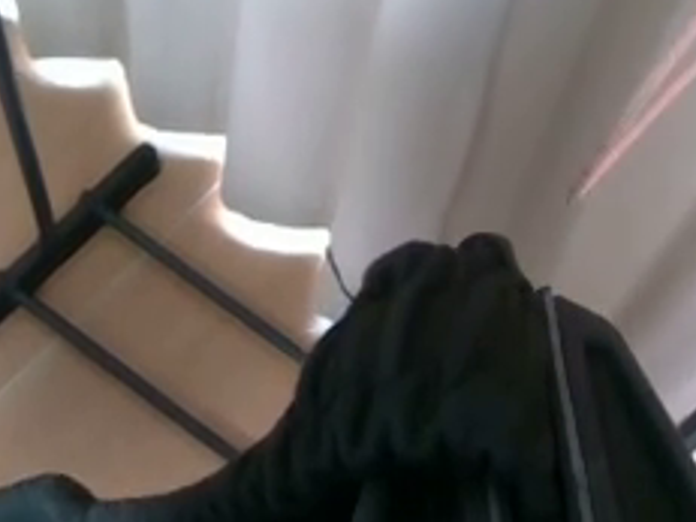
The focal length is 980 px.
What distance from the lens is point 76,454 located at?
1.243m

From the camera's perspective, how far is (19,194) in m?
1.423

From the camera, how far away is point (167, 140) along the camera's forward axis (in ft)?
4.824

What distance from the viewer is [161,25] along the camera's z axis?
50.29 inches

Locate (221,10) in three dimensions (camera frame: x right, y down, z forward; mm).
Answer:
(-141, -287, 1194)

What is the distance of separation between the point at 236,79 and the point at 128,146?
34.2 centimetres

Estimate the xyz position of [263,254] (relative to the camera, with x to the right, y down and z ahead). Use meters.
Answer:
(-0.113, -0.005, 1.410)

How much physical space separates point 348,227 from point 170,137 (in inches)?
16.73

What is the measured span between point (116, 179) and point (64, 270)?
0.486 feet

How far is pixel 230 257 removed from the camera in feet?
4.599

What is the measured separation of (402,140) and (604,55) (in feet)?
0.752

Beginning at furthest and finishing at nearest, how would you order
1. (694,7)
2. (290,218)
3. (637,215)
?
(290,218), (637,215), (694,7)

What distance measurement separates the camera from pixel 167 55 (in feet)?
4.356

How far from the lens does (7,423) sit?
4.122 ft

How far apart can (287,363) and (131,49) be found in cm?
46.3

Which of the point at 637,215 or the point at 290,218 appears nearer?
the point at 637,215

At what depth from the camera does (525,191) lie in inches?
42.17

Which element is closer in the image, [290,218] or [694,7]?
[694,7]

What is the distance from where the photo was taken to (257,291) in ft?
4.530

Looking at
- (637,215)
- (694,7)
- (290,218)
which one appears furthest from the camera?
(290,218)

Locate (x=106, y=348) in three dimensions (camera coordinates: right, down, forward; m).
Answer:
(-0.313, 0.119, 1.321)

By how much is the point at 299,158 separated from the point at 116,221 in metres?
0.292

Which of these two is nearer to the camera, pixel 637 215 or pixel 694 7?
pixel 694 7
